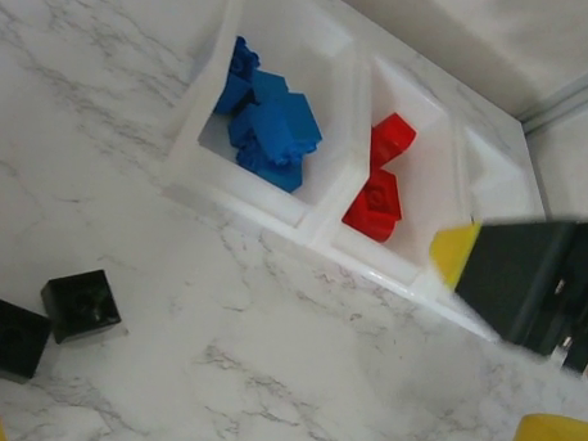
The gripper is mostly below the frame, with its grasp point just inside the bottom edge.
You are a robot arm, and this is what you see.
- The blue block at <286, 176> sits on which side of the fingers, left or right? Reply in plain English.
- Relative to the end effector, the blue block at <286, 176> falls on the right.
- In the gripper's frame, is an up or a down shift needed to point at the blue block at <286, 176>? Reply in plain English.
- To aim directly at the blue block at <286, 176>, the end effector must shift, in its own frame, down.
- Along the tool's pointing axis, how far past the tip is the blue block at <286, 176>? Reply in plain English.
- The remaining forward travel before the fingers are even with the blue block at <286, 176> is 297 mm.
